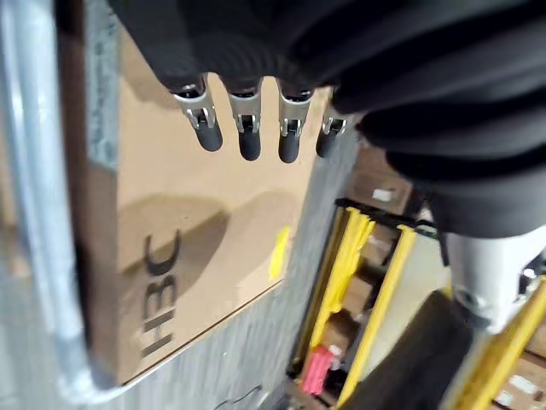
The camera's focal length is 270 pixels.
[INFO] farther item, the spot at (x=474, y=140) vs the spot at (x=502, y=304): the spot at (x=502, y=304)
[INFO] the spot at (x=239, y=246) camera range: 15.8 in
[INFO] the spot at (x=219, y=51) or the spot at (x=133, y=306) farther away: the spot at (x=133, y=306)
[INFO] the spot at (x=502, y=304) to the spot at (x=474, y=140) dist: 7.0 in
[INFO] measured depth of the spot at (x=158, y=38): 2.7 in
